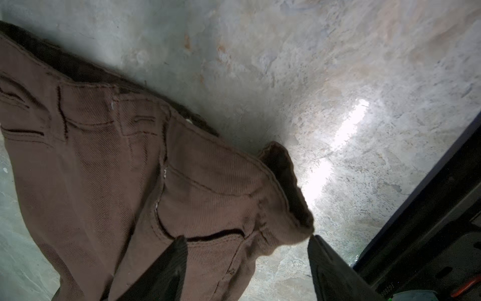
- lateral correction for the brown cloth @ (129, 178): Left
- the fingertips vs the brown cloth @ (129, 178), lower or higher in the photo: Lower
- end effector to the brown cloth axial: 7.8 centimeters
